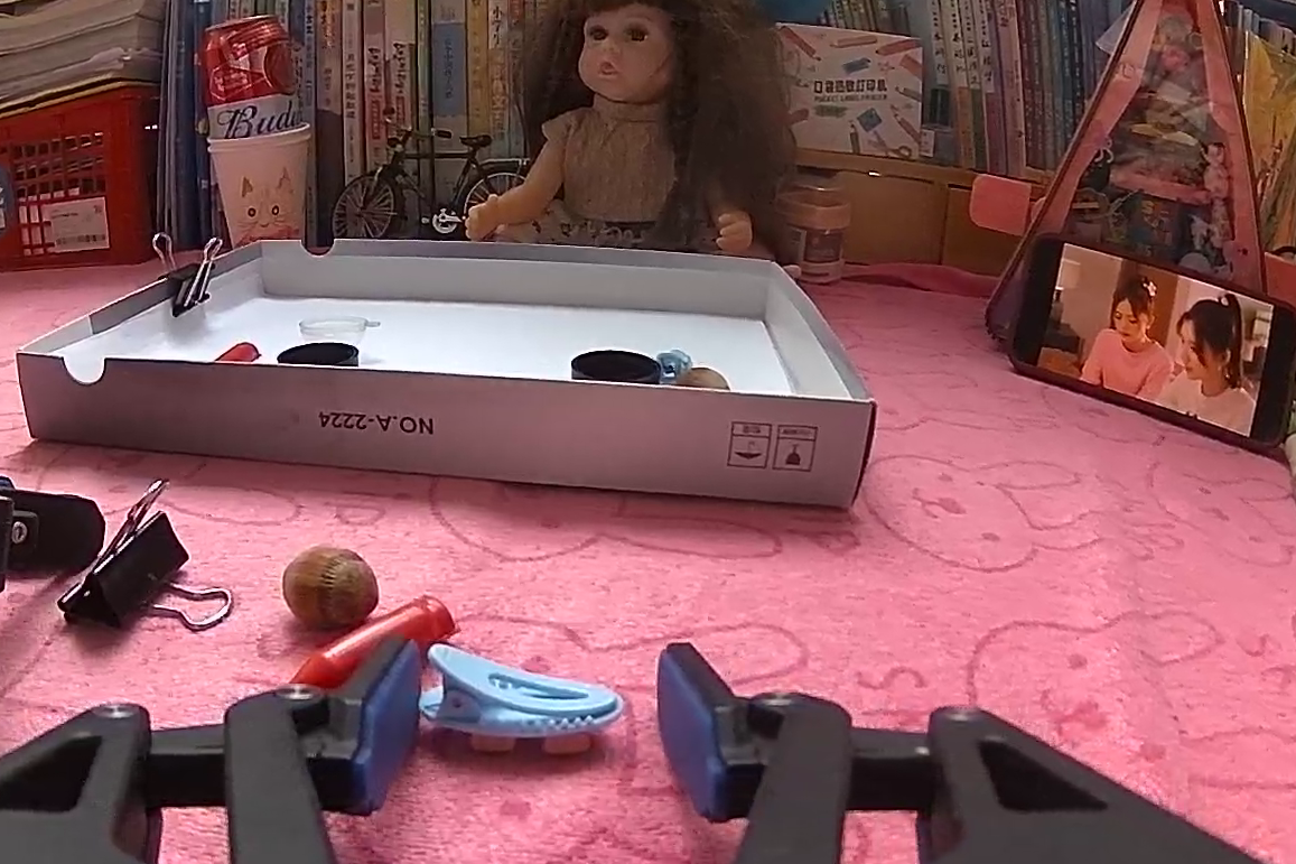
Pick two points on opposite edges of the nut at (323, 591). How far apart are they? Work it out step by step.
Real size: about 2.1 cm
Edge pixels: (289, 609), (371, 568)
Size in pixels = sqrt((371 - 289)^2 + (609 - 568)^2) = 92 px
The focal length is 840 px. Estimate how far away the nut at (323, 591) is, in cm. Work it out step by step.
Distance = focal length * real size / size in pixels = 840 * 2.1 / 92 = 19.2 cm
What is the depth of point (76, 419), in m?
0.273
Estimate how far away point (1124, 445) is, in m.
0.304
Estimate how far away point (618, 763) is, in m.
0.155
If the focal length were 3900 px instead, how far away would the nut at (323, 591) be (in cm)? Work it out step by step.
Distance = focal length * real size / size in pixels = 3900 * 2.1 / 92 = 89.0 cm
